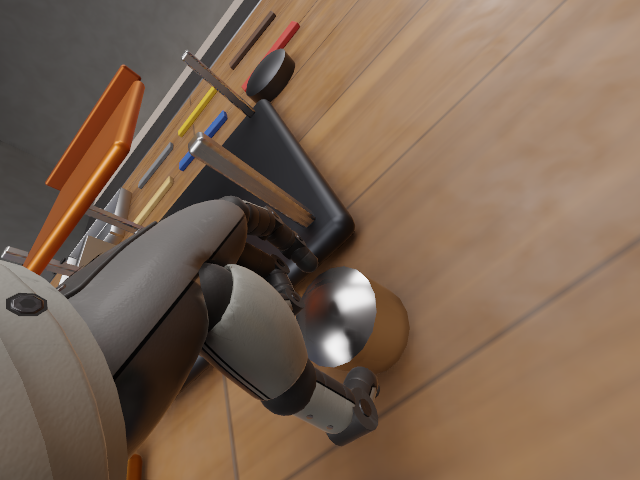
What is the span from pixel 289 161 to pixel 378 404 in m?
0.206

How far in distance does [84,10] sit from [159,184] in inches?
286.88

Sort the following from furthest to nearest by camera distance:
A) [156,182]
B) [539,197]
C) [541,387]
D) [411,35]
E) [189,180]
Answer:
[156,182]
[189,180]
[411,35]
[539,197]
[541,387]

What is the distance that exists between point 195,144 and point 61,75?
8105 mm

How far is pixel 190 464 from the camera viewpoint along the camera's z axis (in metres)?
0.229

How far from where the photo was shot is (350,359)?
13.9 cm

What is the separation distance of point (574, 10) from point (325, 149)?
0.617 feet

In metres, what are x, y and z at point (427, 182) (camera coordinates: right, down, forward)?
(0.070, -0.037, 0.196)

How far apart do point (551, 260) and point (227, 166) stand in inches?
6.56

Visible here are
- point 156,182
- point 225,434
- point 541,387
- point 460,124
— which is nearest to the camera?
point 541,387

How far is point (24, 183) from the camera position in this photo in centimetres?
582.4

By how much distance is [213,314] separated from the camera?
0.238 ft

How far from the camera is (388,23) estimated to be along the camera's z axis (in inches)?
12.07

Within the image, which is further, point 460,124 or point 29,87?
point 29,87

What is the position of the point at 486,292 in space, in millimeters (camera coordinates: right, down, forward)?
(81, 26, 147)

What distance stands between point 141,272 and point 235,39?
2.707 ft

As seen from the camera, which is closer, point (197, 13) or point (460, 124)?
point (460, 124)

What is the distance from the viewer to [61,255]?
535.3cm

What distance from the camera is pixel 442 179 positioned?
0.623 feet

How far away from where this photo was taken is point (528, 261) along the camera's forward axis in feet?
0.464

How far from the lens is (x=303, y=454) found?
0.174 m

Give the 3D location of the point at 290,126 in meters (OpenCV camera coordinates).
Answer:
(-0.034, -0.132, 0.351)

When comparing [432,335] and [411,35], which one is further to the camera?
[411,35]
